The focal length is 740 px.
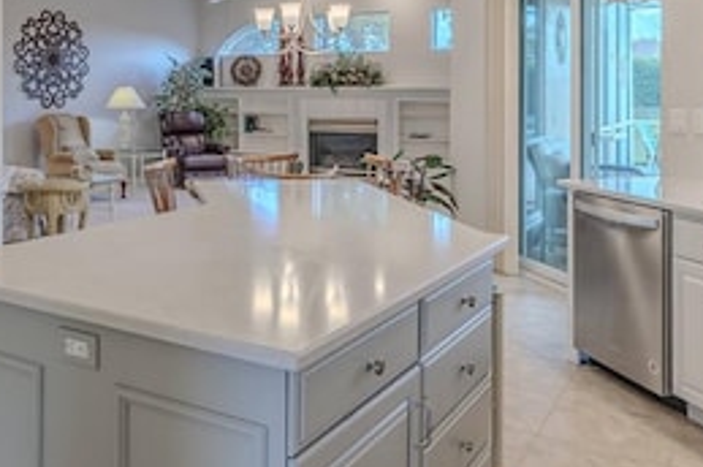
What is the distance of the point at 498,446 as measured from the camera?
2738 mm

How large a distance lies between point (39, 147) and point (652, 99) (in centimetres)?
683

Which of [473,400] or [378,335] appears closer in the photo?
[378,335]

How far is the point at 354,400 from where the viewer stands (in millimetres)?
1536

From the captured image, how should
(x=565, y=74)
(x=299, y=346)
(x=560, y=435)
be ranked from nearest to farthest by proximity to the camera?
(x=299, y=346) → (x=560, y=435) → (x=565, y=74)

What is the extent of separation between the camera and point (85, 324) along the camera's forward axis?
4.87ft

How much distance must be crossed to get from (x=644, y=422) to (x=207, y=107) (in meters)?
7.90

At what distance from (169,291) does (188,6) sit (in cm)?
997

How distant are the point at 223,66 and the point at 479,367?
9.33 m

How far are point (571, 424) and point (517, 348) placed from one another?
2.99ft

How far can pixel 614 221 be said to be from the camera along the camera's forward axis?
356cm

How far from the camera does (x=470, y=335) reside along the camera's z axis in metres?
2.15

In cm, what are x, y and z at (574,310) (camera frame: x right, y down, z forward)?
(110, 36, 403)

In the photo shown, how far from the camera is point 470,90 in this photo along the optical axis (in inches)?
226

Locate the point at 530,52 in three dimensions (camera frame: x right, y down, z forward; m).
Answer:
(1.31, -1.38, 5.56)

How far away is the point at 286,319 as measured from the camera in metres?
1.43

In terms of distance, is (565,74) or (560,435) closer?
(560,435)

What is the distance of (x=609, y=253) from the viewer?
365 centimetres

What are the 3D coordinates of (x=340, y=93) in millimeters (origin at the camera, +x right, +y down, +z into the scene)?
(-189, -1885, 9624)

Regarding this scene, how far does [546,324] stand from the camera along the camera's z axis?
15.5 ft

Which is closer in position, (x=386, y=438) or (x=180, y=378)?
(x=180, y=378)

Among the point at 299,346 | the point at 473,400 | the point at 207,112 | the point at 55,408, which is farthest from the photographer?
the point at 207,112

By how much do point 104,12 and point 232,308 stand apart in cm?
891
